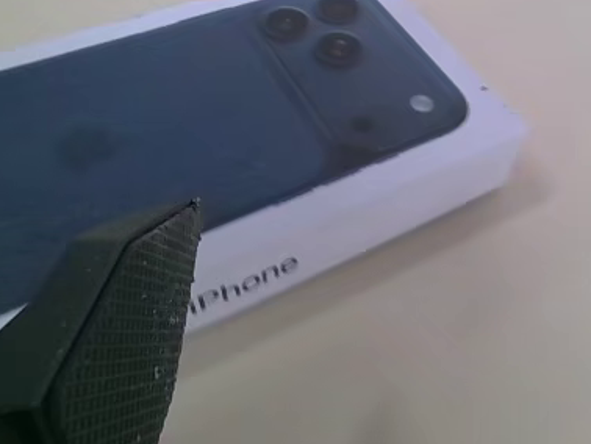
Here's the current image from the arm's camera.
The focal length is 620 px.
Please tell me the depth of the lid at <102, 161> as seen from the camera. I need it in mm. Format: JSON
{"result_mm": 153}
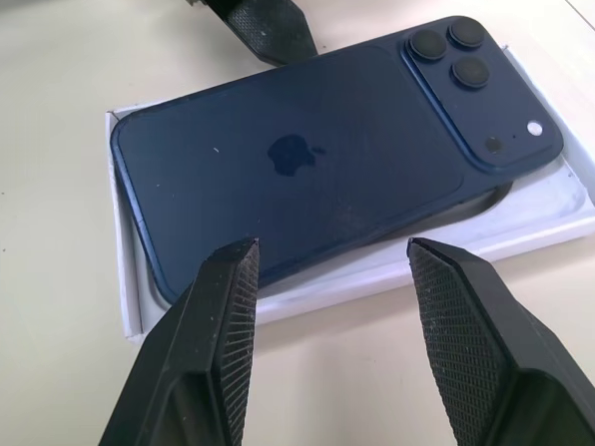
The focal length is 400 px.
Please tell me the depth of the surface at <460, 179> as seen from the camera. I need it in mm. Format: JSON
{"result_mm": 149}
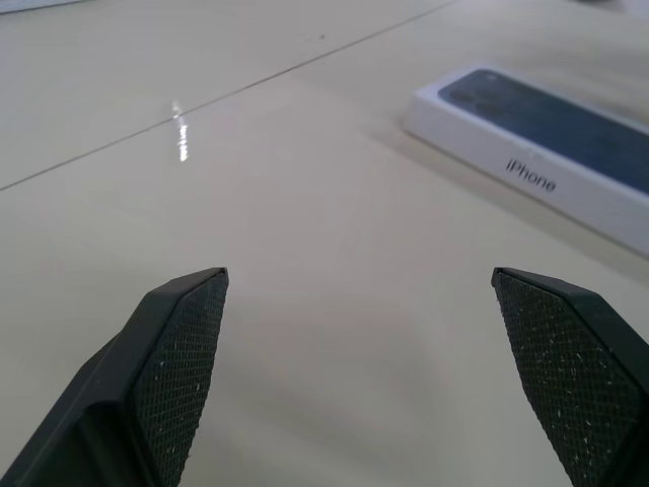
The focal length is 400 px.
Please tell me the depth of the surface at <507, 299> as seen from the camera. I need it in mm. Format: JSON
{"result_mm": 97}
